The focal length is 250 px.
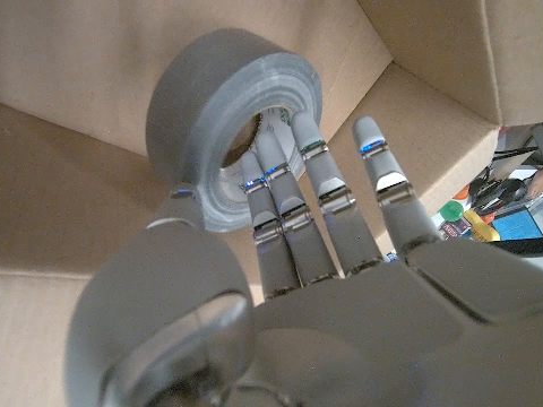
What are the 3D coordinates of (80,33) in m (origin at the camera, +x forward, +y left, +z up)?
(0.166, 0.125, 0.102)

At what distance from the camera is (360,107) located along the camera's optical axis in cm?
28.5

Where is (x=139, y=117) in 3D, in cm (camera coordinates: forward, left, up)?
(21.1, 11.1, 6.6)

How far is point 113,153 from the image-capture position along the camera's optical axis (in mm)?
207

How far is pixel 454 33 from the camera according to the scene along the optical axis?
0.166 metres

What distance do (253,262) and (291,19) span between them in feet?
0.618

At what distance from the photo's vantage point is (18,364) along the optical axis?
11.8 centimetres

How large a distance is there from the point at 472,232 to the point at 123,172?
1.283 meters

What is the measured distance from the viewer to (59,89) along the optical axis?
0.179m

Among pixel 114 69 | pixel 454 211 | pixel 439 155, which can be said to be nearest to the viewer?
pixel 114 69

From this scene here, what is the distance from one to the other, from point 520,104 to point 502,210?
4.277 ft

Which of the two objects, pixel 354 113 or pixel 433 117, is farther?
pixel 354 113

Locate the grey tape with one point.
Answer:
[224, 107]

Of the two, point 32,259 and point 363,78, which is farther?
point 363,78

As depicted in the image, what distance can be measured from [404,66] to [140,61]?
0.790 feet

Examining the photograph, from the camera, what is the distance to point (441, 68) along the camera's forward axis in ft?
0.682

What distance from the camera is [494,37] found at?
0.148 m

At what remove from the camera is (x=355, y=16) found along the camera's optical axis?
0.751 ft
